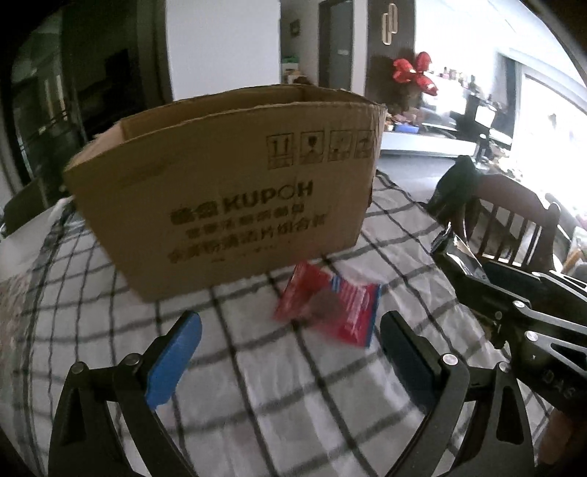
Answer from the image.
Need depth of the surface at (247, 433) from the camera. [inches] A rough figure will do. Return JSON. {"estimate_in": 5}
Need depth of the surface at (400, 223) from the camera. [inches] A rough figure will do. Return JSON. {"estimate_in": 11}
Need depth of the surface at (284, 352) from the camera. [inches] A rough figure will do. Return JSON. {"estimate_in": 6}
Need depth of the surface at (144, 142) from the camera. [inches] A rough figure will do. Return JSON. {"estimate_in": 4}
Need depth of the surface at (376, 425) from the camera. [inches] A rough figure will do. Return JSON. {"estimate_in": 5}
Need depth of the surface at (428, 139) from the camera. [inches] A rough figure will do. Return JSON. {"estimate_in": 77}
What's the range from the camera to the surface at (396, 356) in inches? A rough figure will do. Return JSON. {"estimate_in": 3}
